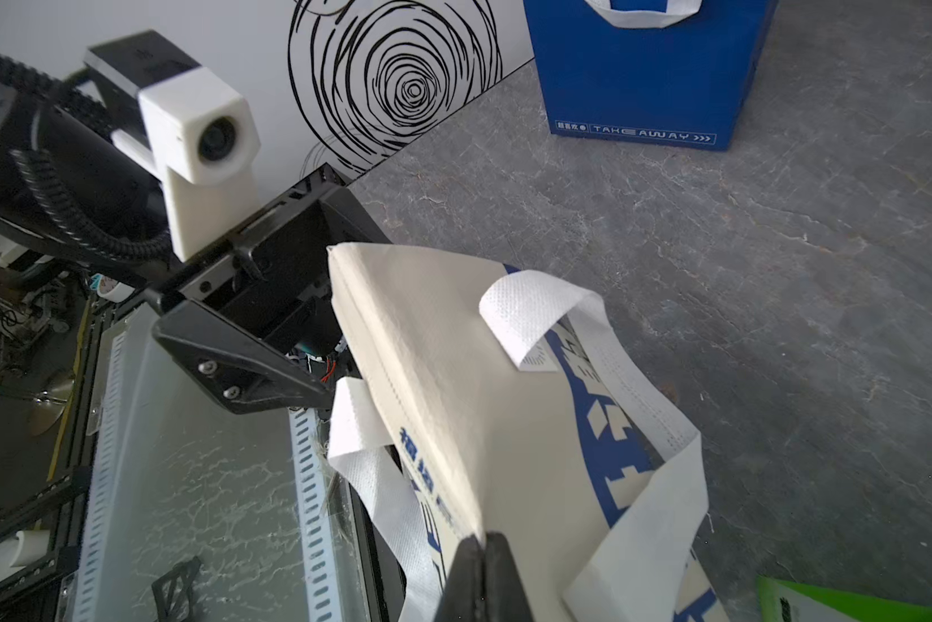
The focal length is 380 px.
The TCP must translate sideways to align with the bag @ (501, 388), by 5 mm right.
To line the gripper up with the bag @ (501, 388) in its own frame, it must move 19 mm up.
